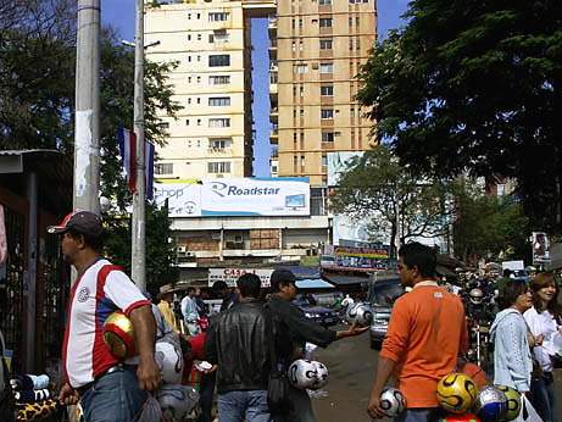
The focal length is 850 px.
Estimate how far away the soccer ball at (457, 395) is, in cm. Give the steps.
Endpoints: (436, 392), (478, 392)
Real size ≈ 26.5 cm
Apparent size = 478 − 436 = 42 px
Depth = focal length × real size ÷ apparent size = 850 × 26.5 ÷ 42 = 536.3 cm
